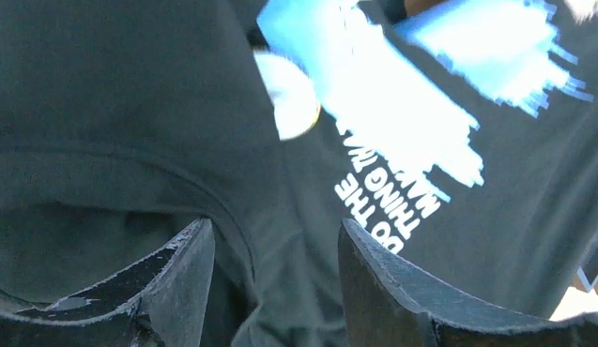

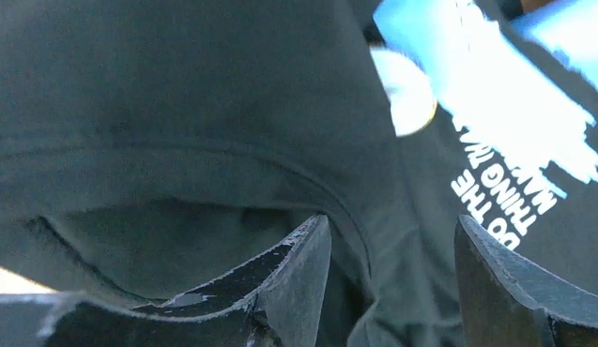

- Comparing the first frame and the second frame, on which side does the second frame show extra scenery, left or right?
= left
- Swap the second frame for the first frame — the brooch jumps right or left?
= left
